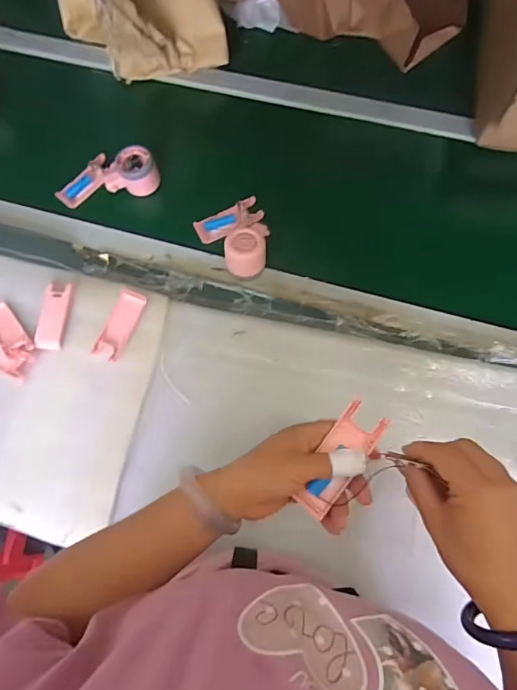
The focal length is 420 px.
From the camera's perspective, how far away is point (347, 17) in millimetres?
686

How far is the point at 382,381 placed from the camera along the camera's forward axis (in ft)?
1.90

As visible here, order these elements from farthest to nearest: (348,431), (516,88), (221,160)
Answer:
(221,160) > (516,88) > (348,431)

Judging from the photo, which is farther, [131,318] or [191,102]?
[191,102]

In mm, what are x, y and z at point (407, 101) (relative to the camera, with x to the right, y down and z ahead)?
(291, -475, 827)

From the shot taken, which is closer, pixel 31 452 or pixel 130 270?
pixel 31 452

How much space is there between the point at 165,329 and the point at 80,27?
426mm

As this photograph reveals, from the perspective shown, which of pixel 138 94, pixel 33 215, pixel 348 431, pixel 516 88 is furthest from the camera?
pixel 138 94

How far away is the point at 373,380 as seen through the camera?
0.58 meters

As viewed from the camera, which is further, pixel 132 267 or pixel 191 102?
pixel 191 102

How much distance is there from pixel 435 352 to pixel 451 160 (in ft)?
1.56

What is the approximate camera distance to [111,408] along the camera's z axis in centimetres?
58.1

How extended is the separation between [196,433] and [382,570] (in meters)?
0.28

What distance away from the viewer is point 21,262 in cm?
66.5

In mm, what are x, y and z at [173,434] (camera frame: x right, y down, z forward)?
(-117, 123, 582)

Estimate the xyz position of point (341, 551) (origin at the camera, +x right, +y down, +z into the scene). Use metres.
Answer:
(0.099, 0.245, 0.506)

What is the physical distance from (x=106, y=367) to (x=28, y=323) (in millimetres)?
142

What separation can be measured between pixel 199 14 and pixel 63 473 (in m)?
0.74

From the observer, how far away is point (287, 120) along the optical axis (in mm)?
885

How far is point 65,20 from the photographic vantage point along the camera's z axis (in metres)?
0.57

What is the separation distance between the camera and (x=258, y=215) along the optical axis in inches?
25.98

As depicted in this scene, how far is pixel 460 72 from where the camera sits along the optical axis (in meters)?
0.79

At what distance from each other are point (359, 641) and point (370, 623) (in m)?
0.02
